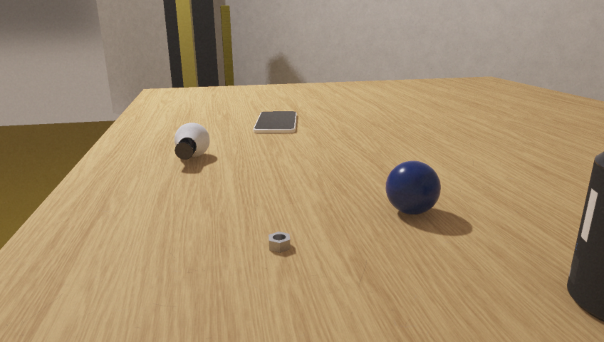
### depth of the phone at 276,122
Roughly 0.850 meters.

### Is the bulb at 191,141 more than 1 meter from where the picture was taken? Return a boolean.
False

### Measure the straight-line distance from the bulb at 191,141 to the nut at 279,241.
Roughly 0.285 meters.

### Need the farther of point 495,22 and the ball at 413,187 from the camera.
Point 495,22.

### From where this photo was taken, how far away is the nut at 279,241?
Roughly 0.400 meters.

